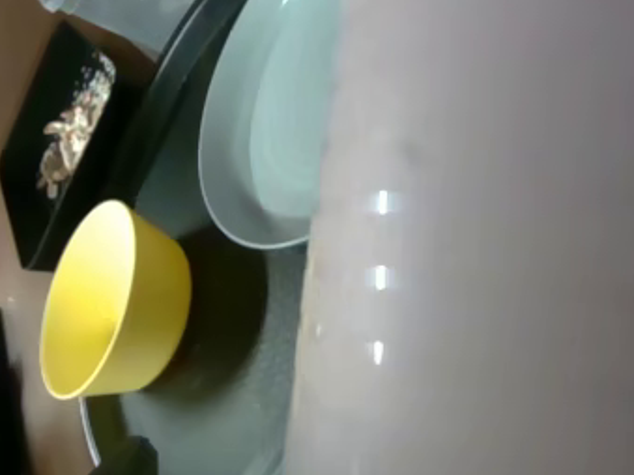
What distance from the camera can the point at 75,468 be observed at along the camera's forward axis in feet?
1.327

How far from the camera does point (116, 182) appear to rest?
0.455 meters

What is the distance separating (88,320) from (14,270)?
1.027ft

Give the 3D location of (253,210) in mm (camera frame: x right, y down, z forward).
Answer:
(-34, -14, 321)

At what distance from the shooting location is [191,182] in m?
0.396

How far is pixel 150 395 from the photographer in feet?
1.165

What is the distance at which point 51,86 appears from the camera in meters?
0.651

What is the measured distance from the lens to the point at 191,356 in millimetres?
336

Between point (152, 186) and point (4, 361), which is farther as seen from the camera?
point (4, 361)

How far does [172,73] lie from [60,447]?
29.1cm

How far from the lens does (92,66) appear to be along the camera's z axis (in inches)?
24.81

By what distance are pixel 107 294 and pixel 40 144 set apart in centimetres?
35.5

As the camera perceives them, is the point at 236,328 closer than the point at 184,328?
Yes

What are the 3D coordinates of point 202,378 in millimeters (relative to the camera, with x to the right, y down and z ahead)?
(-62, 76, 323)

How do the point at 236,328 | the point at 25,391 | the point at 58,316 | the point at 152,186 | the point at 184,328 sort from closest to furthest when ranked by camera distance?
the point at 236,328, the point at 184,328, the point at 58,316, the point at 152,186, the point at 25,391

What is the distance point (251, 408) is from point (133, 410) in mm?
115

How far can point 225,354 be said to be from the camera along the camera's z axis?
315 millimetres

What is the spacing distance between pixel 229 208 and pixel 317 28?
4.30 inches

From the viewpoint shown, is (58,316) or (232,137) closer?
(232,137)

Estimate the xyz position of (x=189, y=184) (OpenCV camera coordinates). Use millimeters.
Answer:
(-85, -35, 398)

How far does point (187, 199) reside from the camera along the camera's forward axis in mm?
394

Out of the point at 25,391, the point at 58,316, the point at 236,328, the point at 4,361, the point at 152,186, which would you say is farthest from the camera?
the point at 4,361
